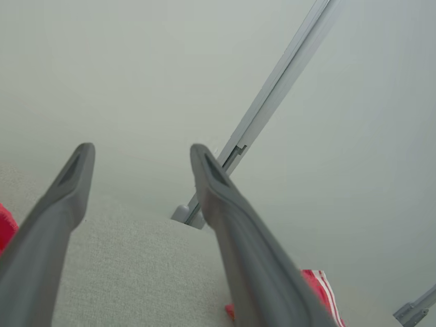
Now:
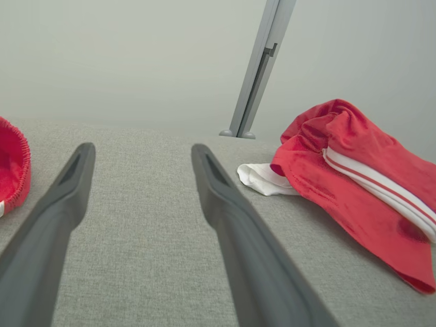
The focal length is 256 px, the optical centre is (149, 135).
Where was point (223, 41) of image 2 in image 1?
[203, 130]
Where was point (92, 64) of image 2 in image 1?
[80, 113]
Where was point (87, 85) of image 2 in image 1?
[69, 130]
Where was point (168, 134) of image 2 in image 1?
[139, 220]
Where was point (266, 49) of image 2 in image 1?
[237, 147]
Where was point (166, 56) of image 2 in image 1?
[151, 127]
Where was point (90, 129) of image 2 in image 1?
hidden
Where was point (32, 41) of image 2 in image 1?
[29, 75]
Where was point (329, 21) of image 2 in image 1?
[292, 141]
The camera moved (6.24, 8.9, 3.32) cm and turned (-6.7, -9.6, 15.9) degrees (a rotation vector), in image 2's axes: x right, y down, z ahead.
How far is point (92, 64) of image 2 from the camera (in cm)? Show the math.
Match in image 1: (80, 113)
Lens distortion: small
Corrected for the turn = (80, 113) rotated by (6.7, 9.6, -15.9) degrees = (116, 98)
Parallax in y = 98 - 64 = 34 px
Pixels from centre = 98 - 135 = -37 px
Depth = (focal length * move down - pixels from centre * move ahead) / parallax = (256 * 8.9 - (-37) * 3.32) / 34 = (2278.4 - (-122.84)) / 34 = 2401.24 / 34 = 70.6 cm
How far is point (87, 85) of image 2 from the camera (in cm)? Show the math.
Match in image 1: (69, 130)
Lens distortion: small
Corrected for the turn = (69, 130) rotated by (6.7, 9.6, -15.9) degrees = (111, 117)
Parallax in y = 117 - 85 = 32 px
Pixels from centre = 117 - 135 = -18 px
Depth = (focal length * move down - pixels from centre * move ahead) / parallax = (256 * 8.9 - (-18) * 3.32) / 32 = (2278.4 - (-59.76)) / 32 = 2338.16 / 32 = 73.1 cm
